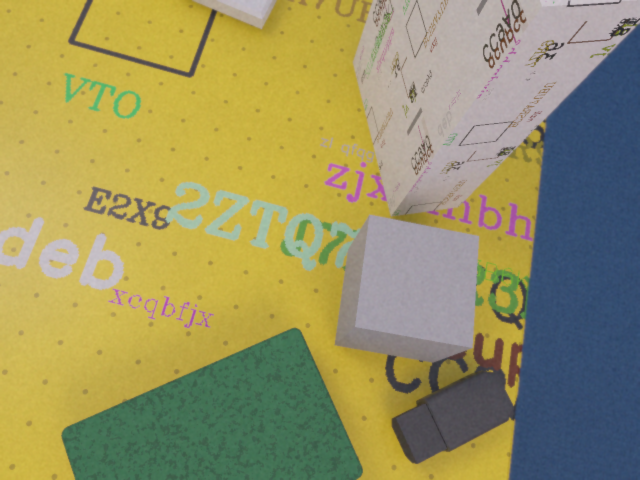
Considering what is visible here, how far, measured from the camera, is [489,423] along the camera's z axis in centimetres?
25.8

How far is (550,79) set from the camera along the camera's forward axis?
194 mm

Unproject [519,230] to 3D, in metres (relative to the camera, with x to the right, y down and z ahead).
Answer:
(0.107, -0.005, 0.310)

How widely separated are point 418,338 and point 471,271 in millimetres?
38

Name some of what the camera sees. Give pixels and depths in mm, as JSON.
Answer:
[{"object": "cube", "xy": [408, 290], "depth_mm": 238}, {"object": "plug", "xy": [453, 416], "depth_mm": 257}]

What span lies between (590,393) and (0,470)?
3.716ft

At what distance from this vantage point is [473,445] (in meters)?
0.270

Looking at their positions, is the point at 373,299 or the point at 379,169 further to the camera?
the point at 379,169

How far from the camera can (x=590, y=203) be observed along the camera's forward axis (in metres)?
1.275

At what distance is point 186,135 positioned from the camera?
0.300m

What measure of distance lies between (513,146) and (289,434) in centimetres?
15.1

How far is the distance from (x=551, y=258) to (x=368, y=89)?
3.368ft

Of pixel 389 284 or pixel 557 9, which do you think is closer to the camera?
pixel 557 9

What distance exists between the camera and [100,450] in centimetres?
22.3

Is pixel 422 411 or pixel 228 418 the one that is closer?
pixel 228 418

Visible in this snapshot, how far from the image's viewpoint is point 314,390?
0.242 m

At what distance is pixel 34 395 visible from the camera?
25.0cm

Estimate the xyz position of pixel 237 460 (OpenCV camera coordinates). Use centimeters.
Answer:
(-3.3, 8.7, 22.9)
